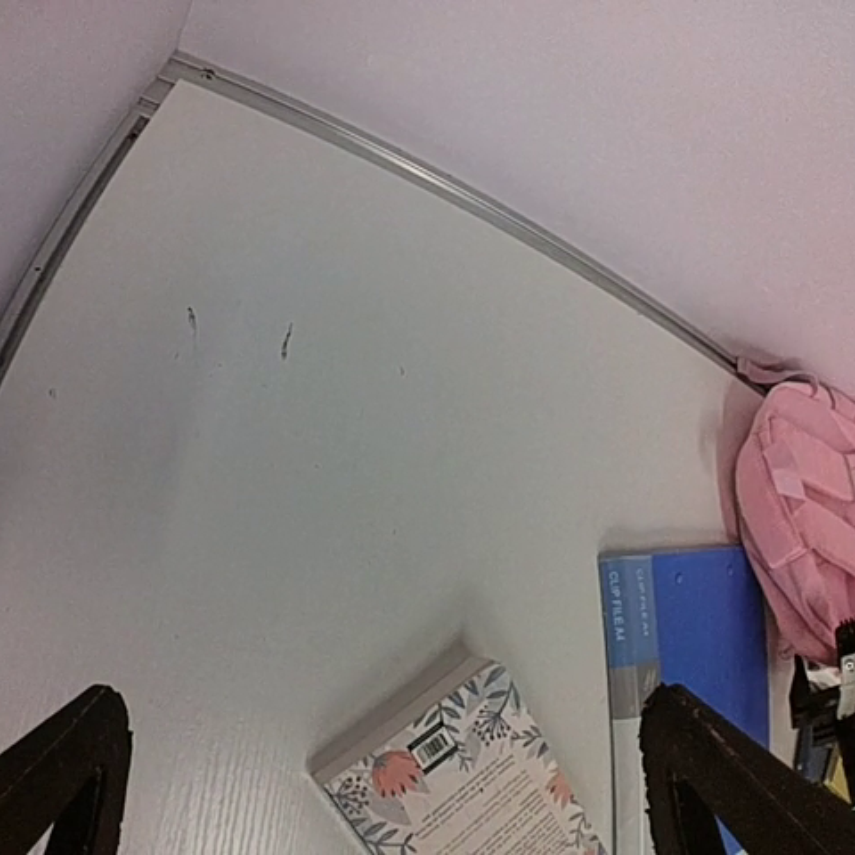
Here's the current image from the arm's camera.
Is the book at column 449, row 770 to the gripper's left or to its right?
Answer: Right
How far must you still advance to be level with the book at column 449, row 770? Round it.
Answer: ~13 cm
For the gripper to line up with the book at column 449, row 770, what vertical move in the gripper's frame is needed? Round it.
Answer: Down by 23 cm
